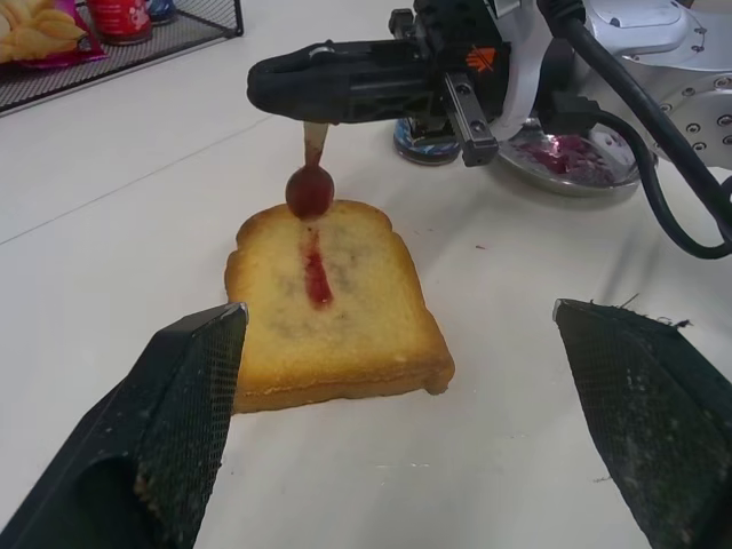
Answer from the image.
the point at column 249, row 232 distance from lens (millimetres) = 265
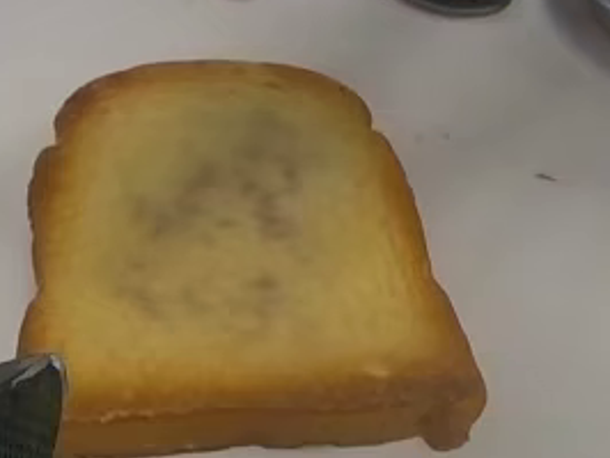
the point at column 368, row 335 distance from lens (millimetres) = 212
